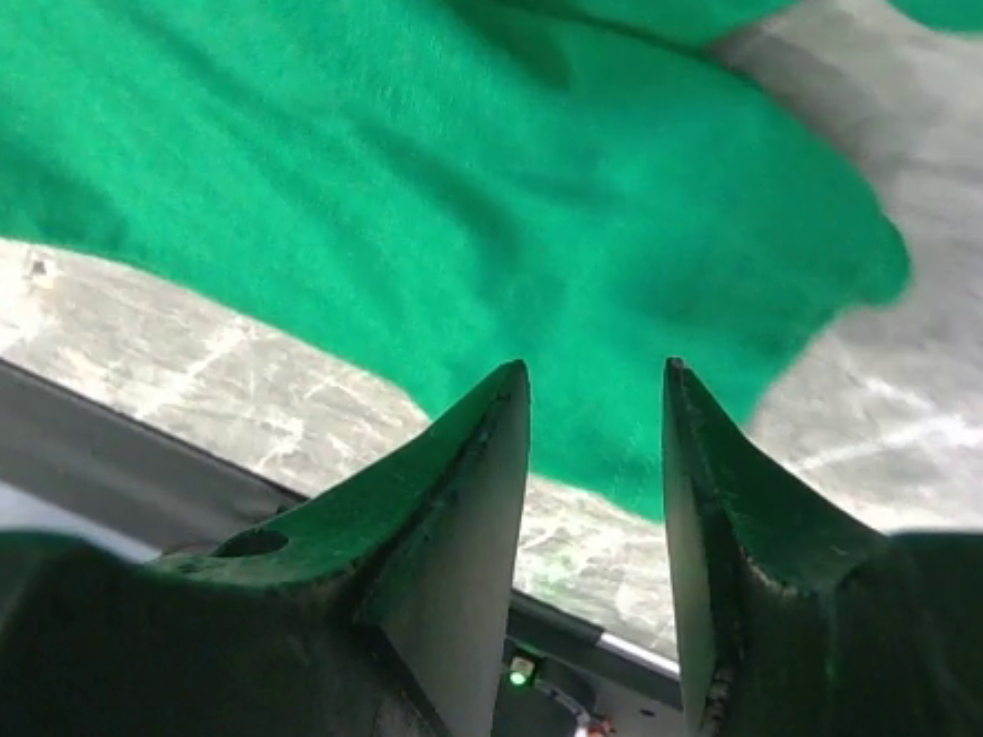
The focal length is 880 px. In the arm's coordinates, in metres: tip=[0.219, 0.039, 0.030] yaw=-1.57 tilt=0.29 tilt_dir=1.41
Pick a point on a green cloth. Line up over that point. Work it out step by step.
Green cloth: at (307, 34)
Going straight down, the gripper lands at: (618, 317)
Error right in the image ≈ -0.044 m
Error up in the image ≈ 0.054 m
Image right, in the arm's axes = (cos(yaw), sin(yaw)) = (cos(-1.57), sin(-1.57)) = (0.001, -1.000)
Image up, in the arm's axes = (-sin(yaw), cos(yaw)) = (1.000, 0.001)
Move = error right * image right + error up * image up = -0.044 * (0.001, -1.000) + 0.054 * (1.000, 0.001) = (0.054, 0.044) m
Goal = tip + move = (0.219, 0.039) + (0.054, 0.044) = (0.273, 0.083) m
Distance to move = sqrt(0.054^2 + 0.044^2) = 0.070 m
Lined up before moving (within 0.02 m)? 0.070 >= 0.02, so no
